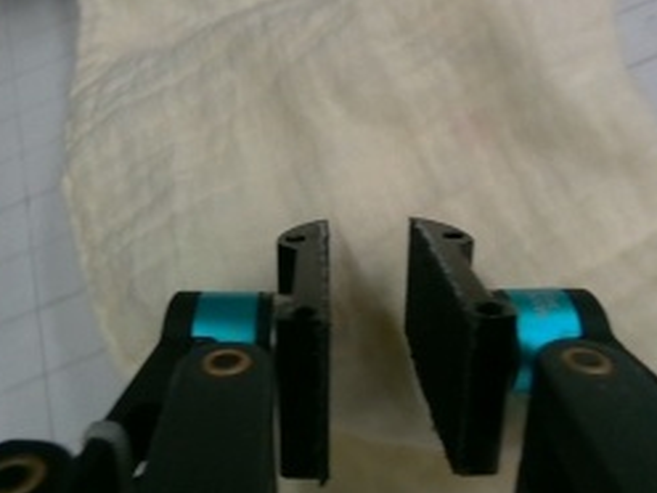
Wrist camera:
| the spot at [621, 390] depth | 0.064 m |
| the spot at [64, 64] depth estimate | 0.200 m |
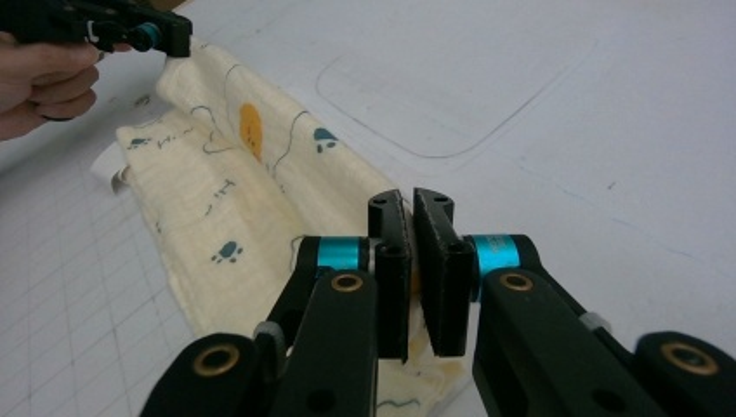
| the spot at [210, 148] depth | 0.252 m |
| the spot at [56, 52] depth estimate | 0.260 m |
